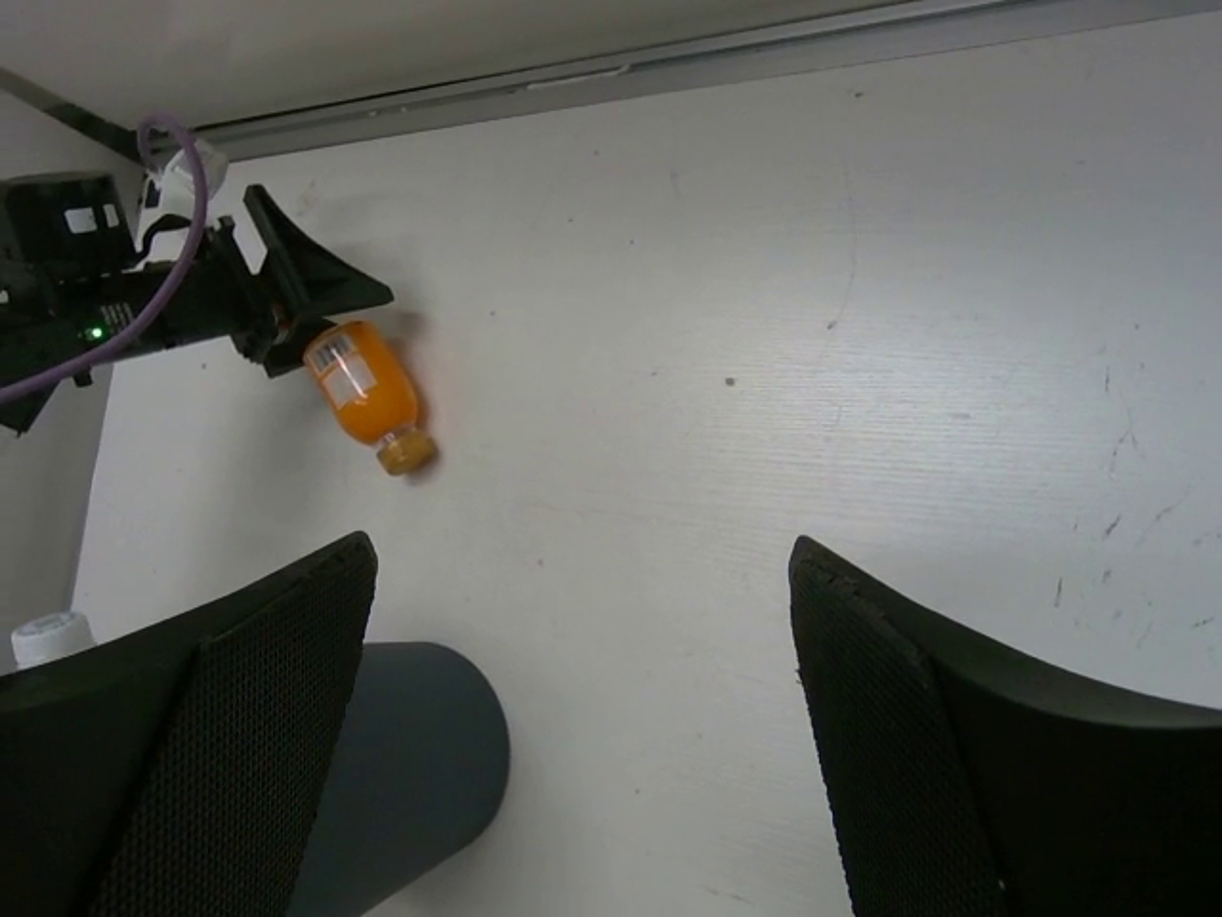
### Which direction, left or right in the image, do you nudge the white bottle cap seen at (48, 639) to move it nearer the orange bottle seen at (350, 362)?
right

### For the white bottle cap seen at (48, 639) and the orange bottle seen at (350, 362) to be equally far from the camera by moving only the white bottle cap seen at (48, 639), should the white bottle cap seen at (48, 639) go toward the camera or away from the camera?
away from the camera

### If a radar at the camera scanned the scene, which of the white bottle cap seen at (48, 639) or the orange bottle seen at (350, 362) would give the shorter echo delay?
the white bottle cap

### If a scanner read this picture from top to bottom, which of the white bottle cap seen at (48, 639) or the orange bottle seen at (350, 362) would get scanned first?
the orange bottle

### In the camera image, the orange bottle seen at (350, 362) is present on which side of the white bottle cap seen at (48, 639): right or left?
right

